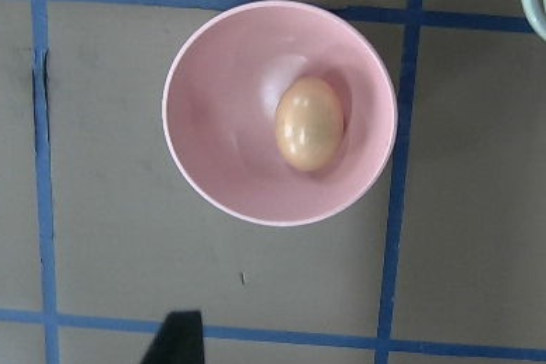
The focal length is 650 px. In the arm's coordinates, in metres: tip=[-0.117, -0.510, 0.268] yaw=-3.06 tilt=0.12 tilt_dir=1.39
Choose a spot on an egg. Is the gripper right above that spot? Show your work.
Egg: at (311, 121)
Spot straight below the gripper: (381, 107)
Gap right in the picture ~ -0.041 m
Gap up in the picture ~ -0.014 m
Picture right, in the arm's axes = (cos(yaw), sin(yaw)) = (cos(-3.06), sin(-3.06)) = (-0.997, -0.082)
Picture up, in the arm's axes = (-sin(yaw), cos(yaw)) = (0.082, -0.997)
Move = gap right * picture right + gap up * picture up = -0.041 * (-0.997, -0.082) + (-0.014) * (0.082, -0.997) = (0.040, 0.017) m
Goal = tip + move = (-0.117, -0.510) + (0.040, 0.017) = (-0.077, -0.493) m
Distance to move = sqrt(0.040**2 + 0.017**2) = 0.043 m
Lined up (within 0.02 m)? 0.043 >= 0.02, so no
